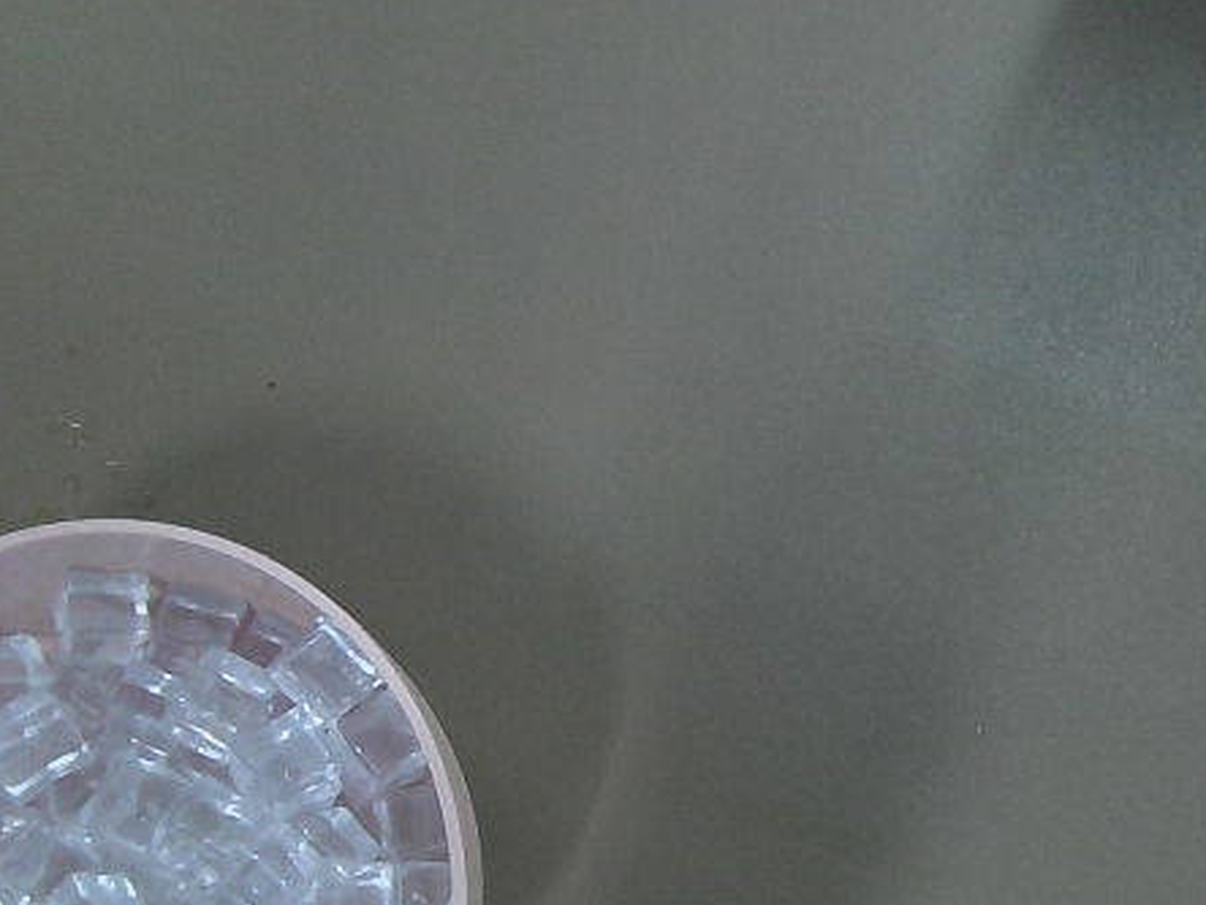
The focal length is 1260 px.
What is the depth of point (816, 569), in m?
0.40
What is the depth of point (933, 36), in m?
0.42
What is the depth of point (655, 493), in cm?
41.0
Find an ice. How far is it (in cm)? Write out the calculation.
Position in the image: (31, 743)
Endpoints: (4, 706), (53, 781)
Size in the image = sqrt((53 - 4)^2 + (781 - 706)^2) = 90 px
Physical size ≈ 2.5 cm
Depth = focal length * physical size / size in the image = 1260 * 2.5 / 90 = 35.0 cm
